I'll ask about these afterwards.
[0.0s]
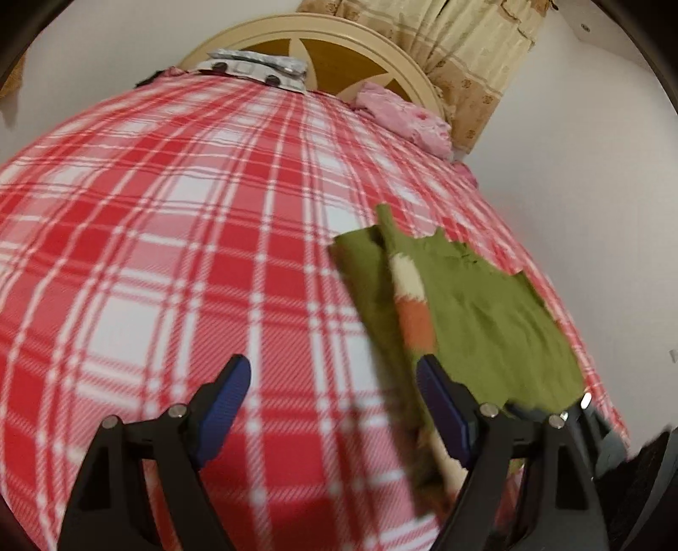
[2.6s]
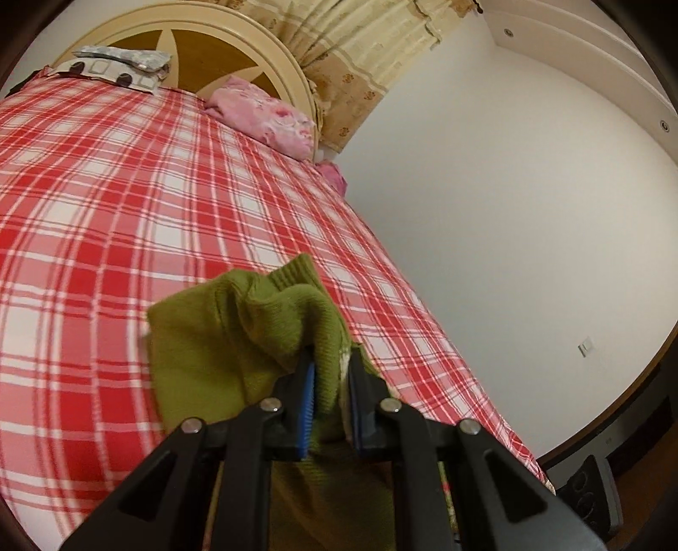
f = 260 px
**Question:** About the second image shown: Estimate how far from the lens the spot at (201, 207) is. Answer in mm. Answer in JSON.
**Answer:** {"answer_mm": 377}

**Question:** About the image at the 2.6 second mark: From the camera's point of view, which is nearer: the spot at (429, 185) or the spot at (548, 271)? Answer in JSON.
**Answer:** {"answer": "spot at (548, 271)"}

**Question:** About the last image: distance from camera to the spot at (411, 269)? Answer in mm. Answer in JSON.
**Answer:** {"answer_mm": 1479}

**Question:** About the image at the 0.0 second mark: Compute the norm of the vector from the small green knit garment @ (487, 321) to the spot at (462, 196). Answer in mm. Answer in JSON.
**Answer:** {"answer_mm": 629}

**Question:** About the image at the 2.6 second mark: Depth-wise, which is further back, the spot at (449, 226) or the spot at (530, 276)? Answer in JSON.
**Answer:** {"answer": "spot at (449, 226)"}

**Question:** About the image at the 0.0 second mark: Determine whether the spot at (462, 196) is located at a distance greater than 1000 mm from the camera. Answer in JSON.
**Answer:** {"answer": false}

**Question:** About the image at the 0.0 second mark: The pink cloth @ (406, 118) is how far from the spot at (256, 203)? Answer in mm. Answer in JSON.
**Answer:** {"answer_mm": 1216}

